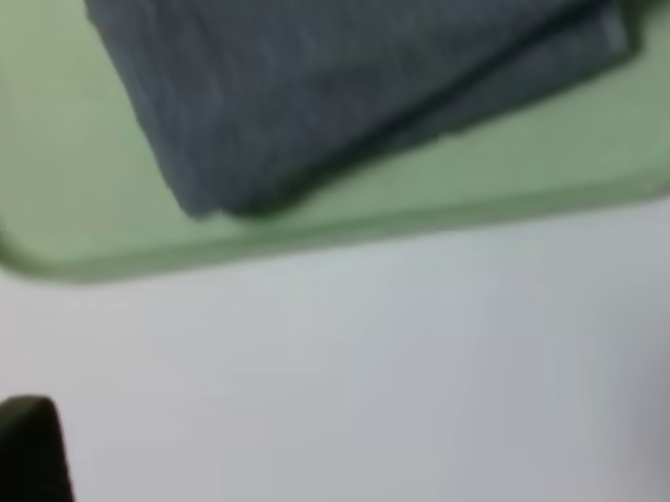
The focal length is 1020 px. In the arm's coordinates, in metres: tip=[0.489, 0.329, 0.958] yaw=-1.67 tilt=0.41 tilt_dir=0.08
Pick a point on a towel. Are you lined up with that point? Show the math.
Towel: at (356, 21)
Going straight down, the gripper lands at: (507, 293)
Gap right in the picture ≈ -0.044 m
Gap up in the picture ≈ 0.087 m
Picture right, in the arm's axes = (cos(yaw), sin(yaw)) = (cos(-1.67), sin(-1.67)) = (-0.099, -0.995)
Picture up, in the arm's axes = (-sin(yaw), cos(yaw)) = (0.995, -0.099)
Move = gap right * picture right + gap up * picture up = -0.044 * (-0.099, -0.995) + 0.087 * (0.995, -0.099) = (0.091, 0.035) m
Target = tip + move = (0.489, 0.329) + (0.091, 0.035) = (0.580, 0.364) m
Distance to move = sqrt(0.091^2 + 0.035^2) = 0.097 m
Lined up (within 0.02 m)? 0.097 >= 0.02, so no
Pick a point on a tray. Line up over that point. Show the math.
Tray: at (406, 196)
Going straight down, the gripper lands at: (507, 293)
Gap right in the picture ≈ -0.035 m
Gap up in the picture ≈ 0.035 m
Picture right, in the arm's axes = (cos(yaw), sin(yaw)) = (cos(-1.67), sin(-1.67)) = (-0.099, -0.995)
Picture up, in the arm's axes = (-sin(yaw), cos(yaw)) = (0.995, -0.099)
Move = gap right * picture right + gap up * picture up = -0.035 * (-0.099, -0.995) + 0.035 * (0.995, -0.099) = (0.038, 0.031) m
Target = tip + move = (0.489, 0.329) + (0.038, 0.031) = (0.527, 0.360) m
Distance to move = sqrt(0.038^2 + 0.031^2) = 0.049 m
Lined up to begin with (within 0.02 m)? 0.049 >= 0.02, so no
